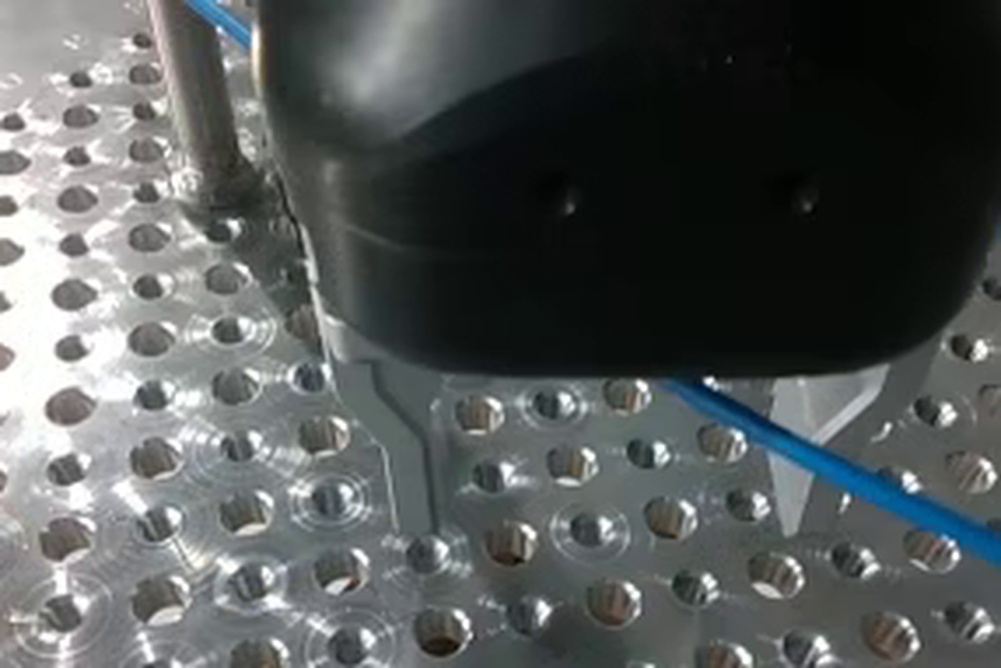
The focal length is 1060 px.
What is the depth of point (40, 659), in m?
0.16
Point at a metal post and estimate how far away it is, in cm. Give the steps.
Pixel: (218, 176)
Edges: (174, 108), (228, 95)
Apparent size = √((228 − 174)² + (108 − 95)²) = 56 px
Real size ≈ 1.1 cm
Distance = focal length × real size ÷ apparent size = 1060 × 1.1 ÷ 56 = 20.8 cm
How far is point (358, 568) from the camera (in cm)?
17.8
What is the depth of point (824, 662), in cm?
17.0
